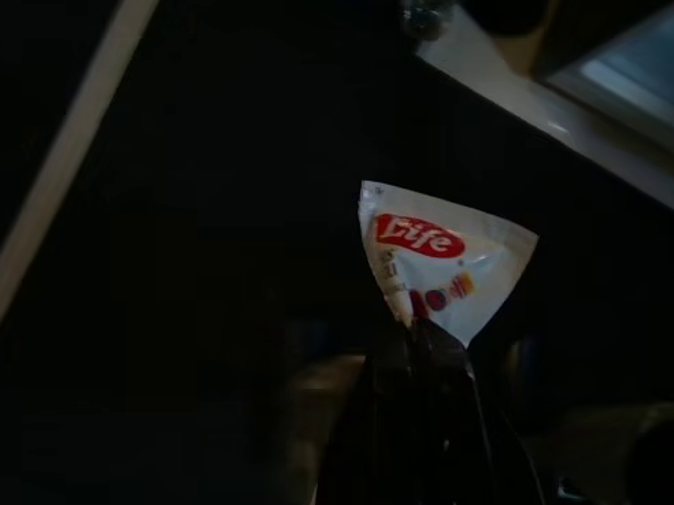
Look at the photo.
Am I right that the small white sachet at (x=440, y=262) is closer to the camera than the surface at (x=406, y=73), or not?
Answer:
yes
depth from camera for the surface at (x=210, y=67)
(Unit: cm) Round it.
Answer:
around 56 cm
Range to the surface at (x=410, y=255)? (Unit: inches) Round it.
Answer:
around 5 in
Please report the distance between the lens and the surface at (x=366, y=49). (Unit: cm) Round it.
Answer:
around 58 cm
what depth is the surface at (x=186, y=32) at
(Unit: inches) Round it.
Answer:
around 22 in
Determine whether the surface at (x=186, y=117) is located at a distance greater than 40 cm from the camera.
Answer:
yes
